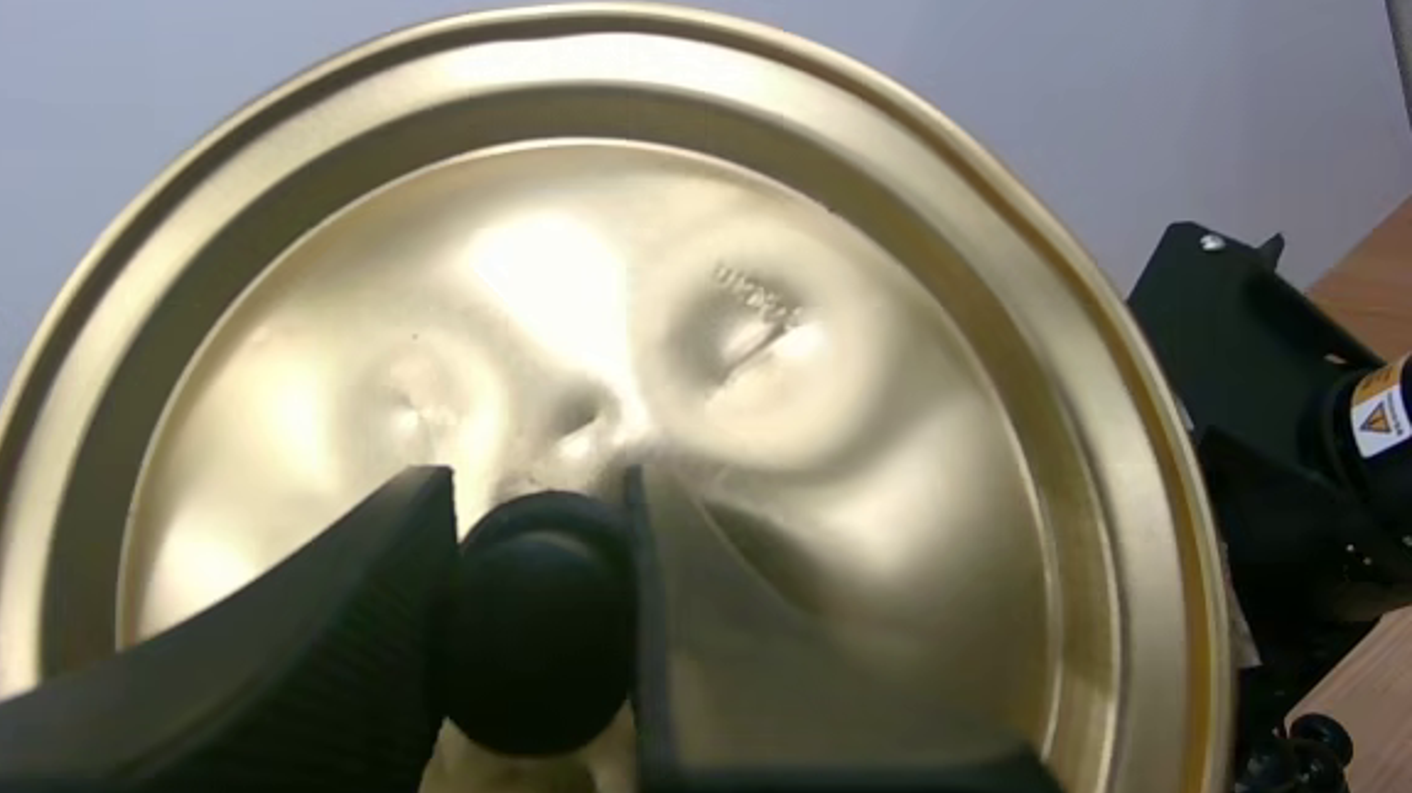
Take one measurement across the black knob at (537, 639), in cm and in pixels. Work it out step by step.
Physical span: about 2.9 cm
Opposite edges: (537, 494), (537, 754)
Span in the image = 754 - 494 = 260 px
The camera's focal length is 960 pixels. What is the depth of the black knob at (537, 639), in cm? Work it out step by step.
Depth = focal length * physical span / span in the image = 960 * 2.9 / 260 = 10.7 cm
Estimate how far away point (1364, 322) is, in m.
0.647
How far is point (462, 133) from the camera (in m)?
0.147
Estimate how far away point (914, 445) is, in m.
0.136
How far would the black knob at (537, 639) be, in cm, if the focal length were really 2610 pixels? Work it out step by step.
Depth = focal length * physical span / span in the image = 2610 * 2.9 / 260 = 29.1 cm
